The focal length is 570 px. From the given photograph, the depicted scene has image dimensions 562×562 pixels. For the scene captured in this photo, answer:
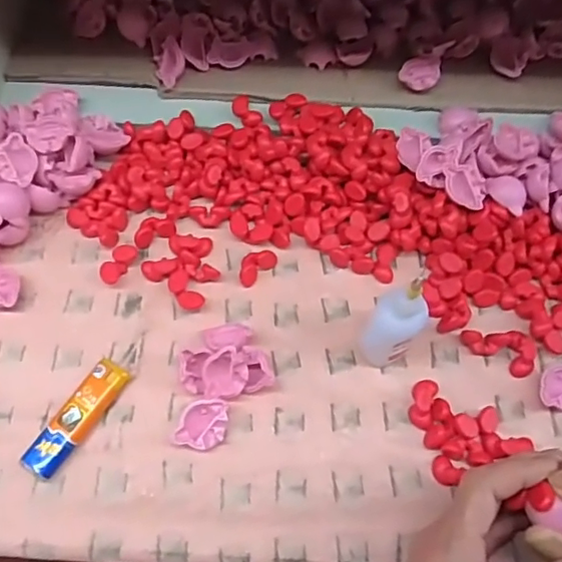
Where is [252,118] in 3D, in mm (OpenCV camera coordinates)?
(-22, -129, 450)

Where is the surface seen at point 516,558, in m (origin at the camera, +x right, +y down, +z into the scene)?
(0.139, 0.164, 0.334)

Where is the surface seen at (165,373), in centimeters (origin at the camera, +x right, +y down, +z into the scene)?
(-7.7, 6.1, 37.7)

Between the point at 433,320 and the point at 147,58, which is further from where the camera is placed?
the point at 147,58

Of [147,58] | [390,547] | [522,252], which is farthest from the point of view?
[147,58]

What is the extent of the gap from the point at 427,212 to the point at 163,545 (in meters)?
0.275

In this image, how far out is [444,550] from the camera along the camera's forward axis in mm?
279

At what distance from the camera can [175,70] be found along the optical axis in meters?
0.466

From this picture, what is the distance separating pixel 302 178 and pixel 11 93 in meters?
0.264

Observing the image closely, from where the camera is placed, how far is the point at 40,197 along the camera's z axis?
0.416m

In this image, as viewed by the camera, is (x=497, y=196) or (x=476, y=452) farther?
(x=497, y=196)

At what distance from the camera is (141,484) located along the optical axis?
0.350 metres

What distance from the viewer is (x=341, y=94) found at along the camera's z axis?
1.547 feet

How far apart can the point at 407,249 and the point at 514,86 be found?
18.3 centimetres

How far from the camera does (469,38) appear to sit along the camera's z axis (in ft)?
1.566

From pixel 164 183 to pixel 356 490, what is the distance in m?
0.259

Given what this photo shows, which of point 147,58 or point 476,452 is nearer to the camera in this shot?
point 476,452

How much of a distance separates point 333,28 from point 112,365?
0.330m

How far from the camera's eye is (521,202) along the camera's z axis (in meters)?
0.395

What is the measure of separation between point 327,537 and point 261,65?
1.211 ft

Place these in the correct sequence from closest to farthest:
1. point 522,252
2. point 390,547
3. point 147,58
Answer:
point 390,547 → point 522,252 → point 147,58

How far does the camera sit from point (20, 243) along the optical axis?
419 mm

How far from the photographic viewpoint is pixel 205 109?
0.458 m
